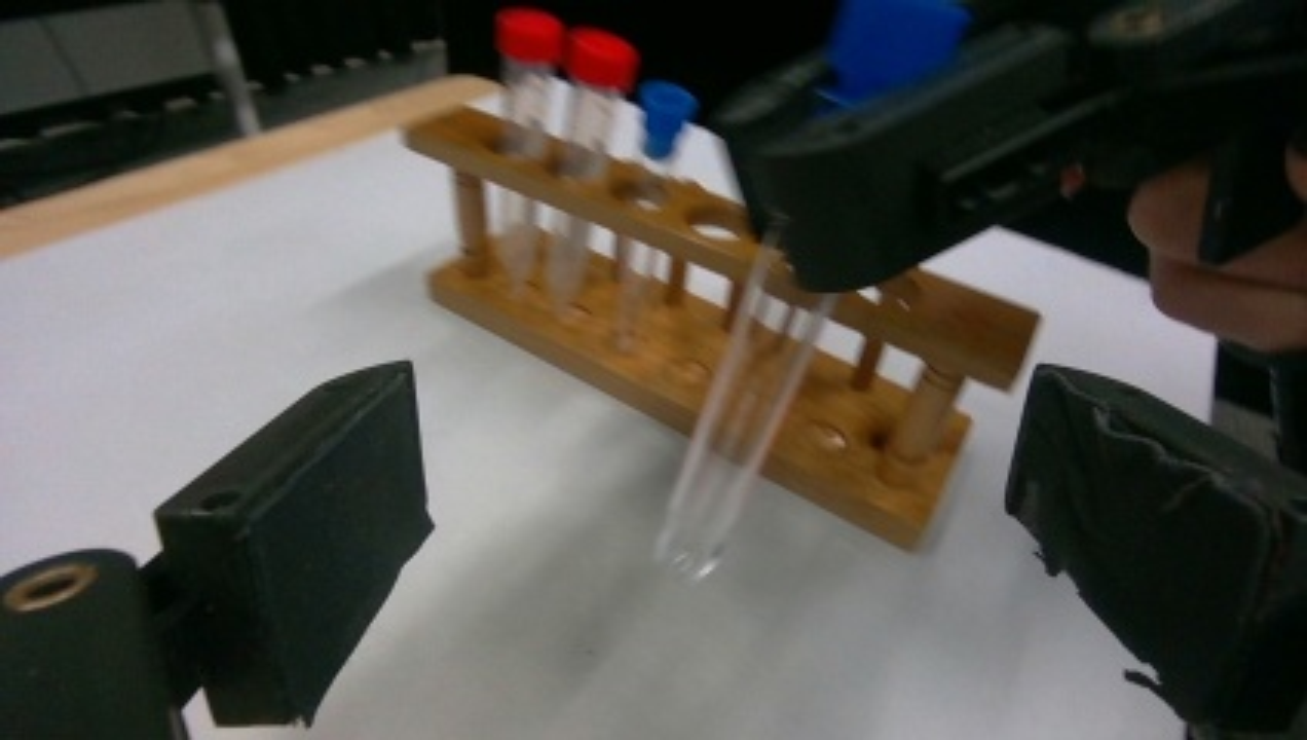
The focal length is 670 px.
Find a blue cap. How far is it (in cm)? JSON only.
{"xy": [670, 103], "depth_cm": 21.2}
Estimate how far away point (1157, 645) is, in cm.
6.7
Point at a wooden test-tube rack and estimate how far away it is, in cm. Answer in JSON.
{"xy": [873, 433], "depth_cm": 25.9}
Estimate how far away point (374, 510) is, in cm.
8.1
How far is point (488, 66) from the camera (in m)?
1.408
